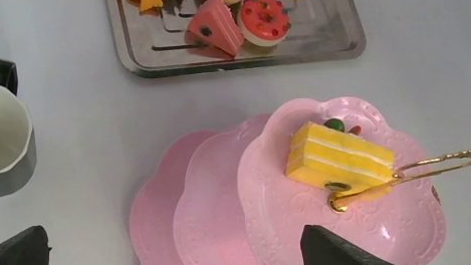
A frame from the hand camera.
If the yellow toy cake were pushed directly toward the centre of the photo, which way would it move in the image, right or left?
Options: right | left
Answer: left
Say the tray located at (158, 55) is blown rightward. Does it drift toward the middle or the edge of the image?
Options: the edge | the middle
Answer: the middle
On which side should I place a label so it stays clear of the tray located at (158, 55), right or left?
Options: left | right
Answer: right
